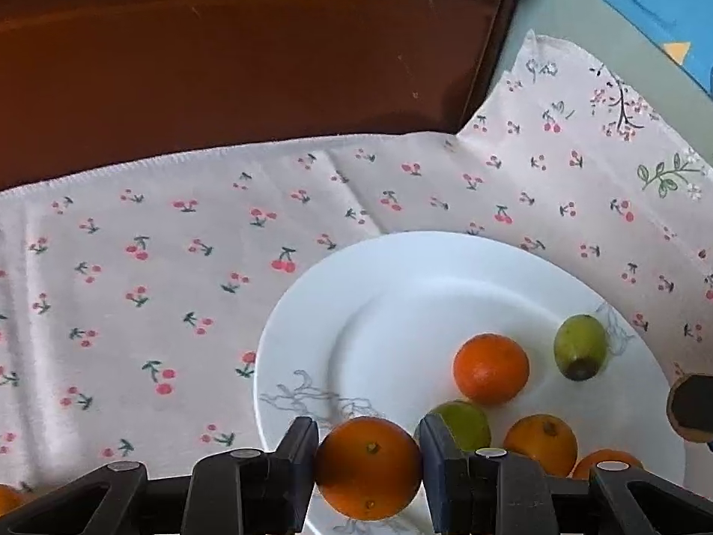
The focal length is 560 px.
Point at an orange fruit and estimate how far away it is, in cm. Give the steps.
Pixel: (365, 464)
Opposite edges: (368, 416), (368, 520)
Size in the image = 520 - 416 = 104 px
True size ≈ 2.7 cm
Depth = focal length * true size / size in the image = 560 * 2.7 / 104 = 14.5 cm
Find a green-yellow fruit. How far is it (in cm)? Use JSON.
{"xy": [582, 343], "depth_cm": 25.5}
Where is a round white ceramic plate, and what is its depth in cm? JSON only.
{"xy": [365, 336], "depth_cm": 25.9}
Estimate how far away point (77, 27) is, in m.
0.232
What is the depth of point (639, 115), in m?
0.302
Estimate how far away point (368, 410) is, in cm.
23.2
